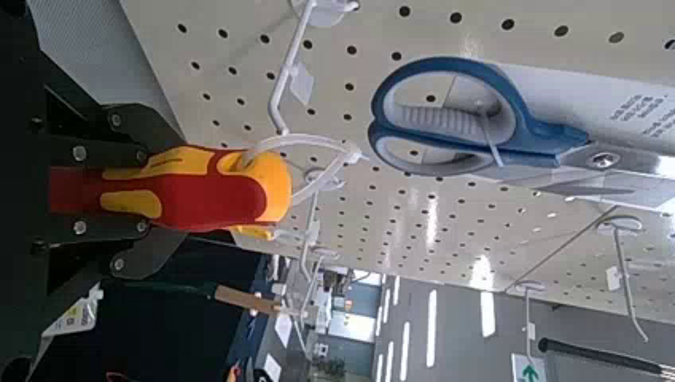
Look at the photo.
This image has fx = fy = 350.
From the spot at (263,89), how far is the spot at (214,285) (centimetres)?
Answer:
30.2 centimetres
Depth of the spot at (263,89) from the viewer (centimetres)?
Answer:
26.2 centimetres
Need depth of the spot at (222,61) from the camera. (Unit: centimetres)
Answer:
24.7 centimetres
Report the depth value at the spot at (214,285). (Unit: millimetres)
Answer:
459 millimetres
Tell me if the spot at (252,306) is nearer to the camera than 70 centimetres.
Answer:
yes
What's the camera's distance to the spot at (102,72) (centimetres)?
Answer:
31.6 centimetres
